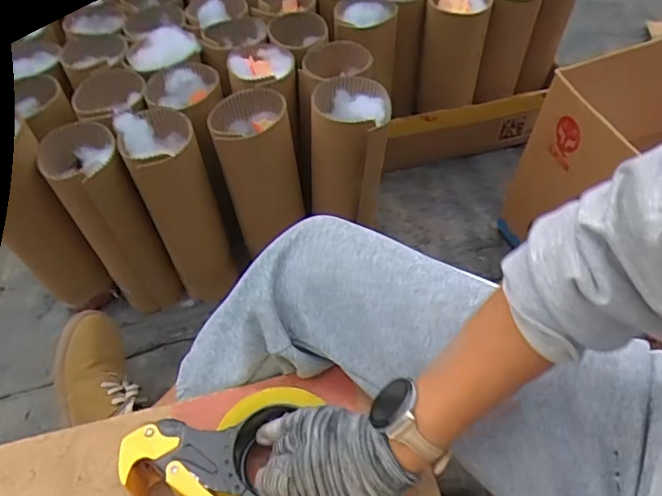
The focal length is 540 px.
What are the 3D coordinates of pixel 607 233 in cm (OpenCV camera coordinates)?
(15.0, -0.8, 29.0)

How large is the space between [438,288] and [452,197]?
520 mm

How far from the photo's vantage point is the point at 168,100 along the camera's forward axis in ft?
2.17

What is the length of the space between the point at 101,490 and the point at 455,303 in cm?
33.9

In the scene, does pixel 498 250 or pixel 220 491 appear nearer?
pixel 220 491

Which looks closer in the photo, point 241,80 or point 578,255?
point 578,255

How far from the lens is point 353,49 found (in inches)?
26.77

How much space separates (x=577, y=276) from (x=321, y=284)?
0.716 feet

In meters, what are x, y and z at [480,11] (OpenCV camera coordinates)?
(0.216, -0.342, 0.773)

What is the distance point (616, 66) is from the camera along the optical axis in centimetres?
72.7

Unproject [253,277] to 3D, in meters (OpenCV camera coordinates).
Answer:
(-0.073, 0.028, 0.502)

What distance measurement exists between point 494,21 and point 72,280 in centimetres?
73.9

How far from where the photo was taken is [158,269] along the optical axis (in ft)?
2.38

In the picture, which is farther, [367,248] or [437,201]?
[437,201]

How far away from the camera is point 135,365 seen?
74.6 cm

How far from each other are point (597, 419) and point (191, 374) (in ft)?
1.18

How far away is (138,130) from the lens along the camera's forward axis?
58.2 cm

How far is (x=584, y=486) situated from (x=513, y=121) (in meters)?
0.71

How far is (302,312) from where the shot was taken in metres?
0.47

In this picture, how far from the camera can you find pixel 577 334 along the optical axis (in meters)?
0.32

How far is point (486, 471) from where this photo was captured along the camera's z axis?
42.8 cm

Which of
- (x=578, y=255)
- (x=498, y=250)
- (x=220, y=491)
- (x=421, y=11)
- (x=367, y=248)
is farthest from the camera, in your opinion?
(x=498, y=250)

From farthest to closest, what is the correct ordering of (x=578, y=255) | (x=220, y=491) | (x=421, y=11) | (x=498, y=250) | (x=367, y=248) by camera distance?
(x=498, y=250) > (x=421, y=11) > (x=367, y=248) > (x=220, y=491) > (x=578, y=255)
